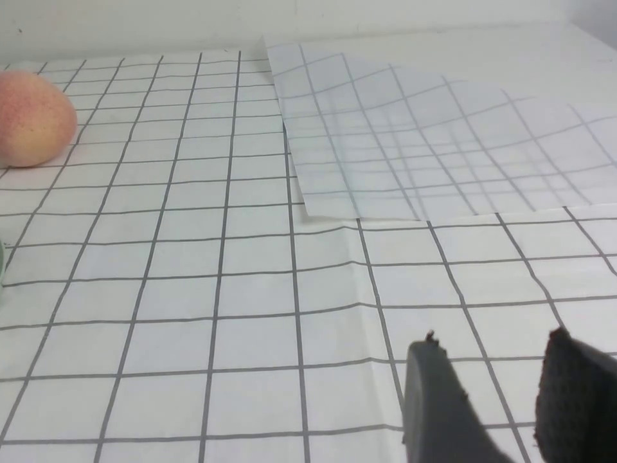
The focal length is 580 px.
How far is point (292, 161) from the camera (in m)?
0.485
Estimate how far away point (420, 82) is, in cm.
56.6
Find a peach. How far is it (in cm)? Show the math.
Location: (27, 118)
Edges: (26, 71), (26, 166)
Size in the image = 166 - 71 = 95 px
Actual size ≈ 7.8 cm
Depth = focal length · actual size / size in the image = 580 · 7.8 / 95 = 47.6 cm
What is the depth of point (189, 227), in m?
0.416
